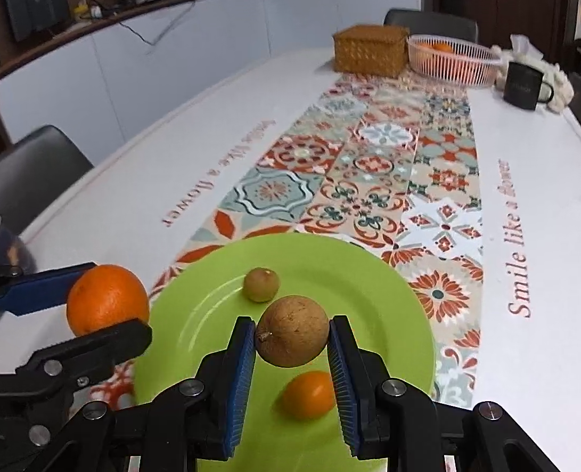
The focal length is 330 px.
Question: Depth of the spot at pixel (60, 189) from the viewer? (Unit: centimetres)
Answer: 46.7 cm

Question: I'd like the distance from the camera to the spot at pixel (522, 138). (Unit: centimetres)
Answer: 44.9 cm

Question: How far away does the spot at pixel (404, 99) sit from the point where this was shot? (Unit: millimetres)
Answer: 567 mm

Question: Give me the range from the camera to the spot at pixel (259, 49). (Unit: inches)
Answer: 64.9 in

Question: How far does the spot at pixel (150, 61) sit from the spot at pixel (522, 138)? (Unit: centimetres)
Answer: 119.7 cm

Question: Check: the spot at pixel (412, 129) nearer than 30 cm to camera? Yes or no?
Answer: no

